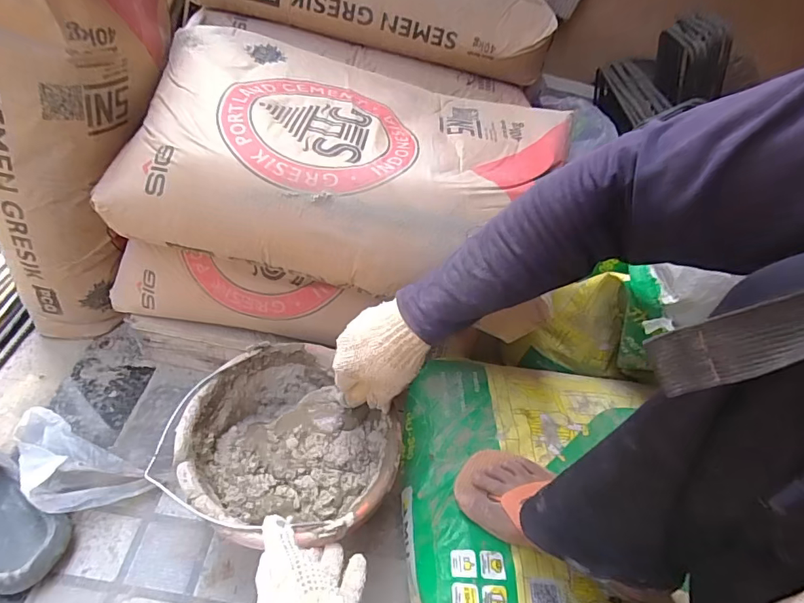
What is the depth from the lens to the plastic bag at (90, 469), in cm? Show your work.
Edges: (24, 414), (144, 493)
Actual span across the view ≈ 18.2 cm
Span in pixels = √((144 - 24)² + (493 - 414)²) = 144 px
Focal length ≈ 460 px
Distance = focal length × actual span / span in pixels = 460 × 18.2 / 144 = 58.1 cm
